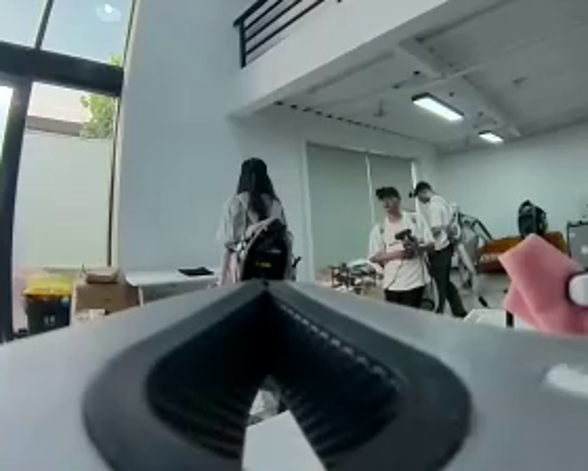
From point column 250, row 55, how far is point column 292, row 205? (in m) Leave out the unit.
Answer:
1.80
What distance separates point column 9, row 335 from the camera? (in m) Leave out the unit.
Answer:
2.13
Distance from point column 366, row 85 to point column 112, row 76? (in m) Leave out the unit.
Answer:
2.63
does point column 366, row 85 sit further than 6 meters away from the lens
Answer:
No
